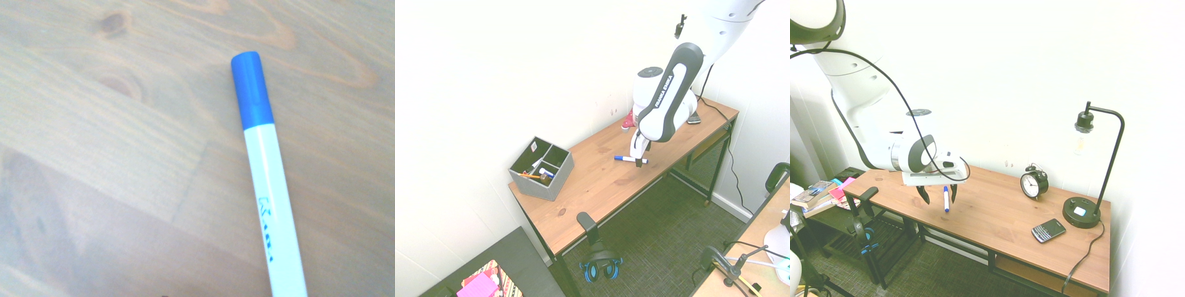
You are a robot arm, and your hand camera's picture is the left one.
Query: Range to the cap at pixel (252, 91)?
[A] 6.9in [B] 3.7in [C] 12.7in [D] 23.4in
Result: [A] 6.9in
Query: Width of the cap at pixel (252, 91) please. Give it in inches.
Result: 0.6in
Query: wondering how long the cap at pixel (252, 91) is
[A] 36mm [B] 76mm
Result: [A] 36mm
